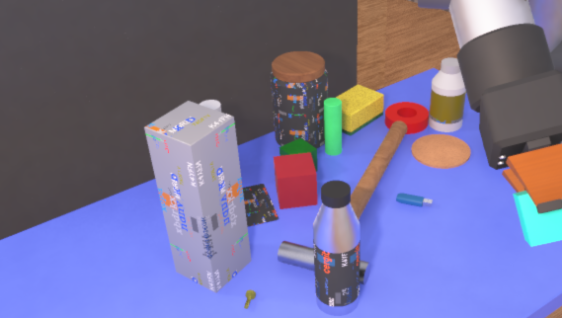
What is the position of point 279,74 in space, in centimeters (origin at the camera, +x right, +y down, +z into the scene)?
(-0.3, -12.0, 92.6)

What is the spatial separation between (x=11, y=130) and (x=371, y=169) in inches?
23.04

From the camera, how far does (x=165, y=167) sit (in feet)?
2.25

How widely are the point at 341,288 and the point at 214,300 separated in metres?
0.15

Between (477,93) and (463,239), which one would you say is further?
(463,239)

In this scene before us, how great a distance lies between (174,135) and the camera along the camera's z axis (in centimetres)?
65.5

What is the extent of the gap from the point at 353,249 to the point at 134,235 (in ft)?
1.07

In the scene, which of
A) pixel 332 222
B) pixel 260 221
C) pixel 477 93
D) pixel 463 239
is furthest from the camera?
pixel 260 221

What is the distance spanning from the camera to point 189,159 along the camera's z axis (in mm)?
652

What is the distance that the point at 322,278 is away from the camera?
27.20 inches

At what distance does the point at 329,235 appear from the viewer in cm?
65.3

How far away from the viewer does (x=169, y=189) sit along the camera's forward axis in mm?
704

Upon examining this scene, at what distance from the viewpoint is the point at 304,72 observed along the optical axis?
916 millimetres

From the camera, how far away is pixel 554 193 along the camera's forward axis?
460mm

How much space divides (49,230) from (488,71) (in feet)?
2.05

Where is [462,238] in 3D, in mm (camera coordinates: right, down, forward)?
(230, 101, 806)
